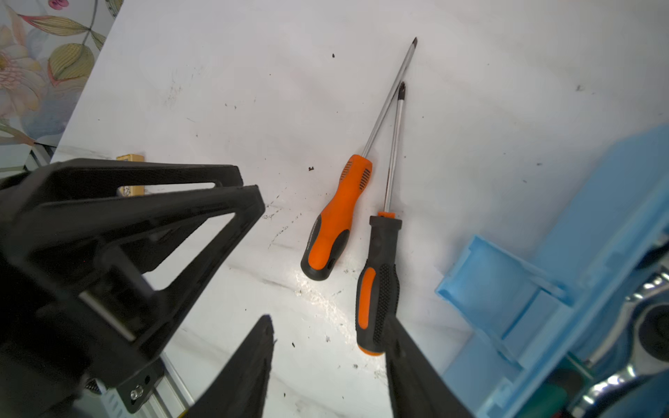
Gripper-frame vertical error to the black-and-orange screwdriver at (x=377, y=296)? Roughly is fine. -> Down: 0.05 metres
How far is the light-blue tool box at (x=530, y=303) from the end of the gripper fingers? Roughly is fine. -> 0.11 metres
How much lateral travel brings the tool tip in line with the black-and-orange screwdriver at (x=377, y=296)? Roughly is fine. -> Right: 0.04 metres
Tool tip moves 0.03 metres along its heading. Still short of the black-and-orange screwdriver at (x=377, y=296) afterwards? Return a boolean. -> True
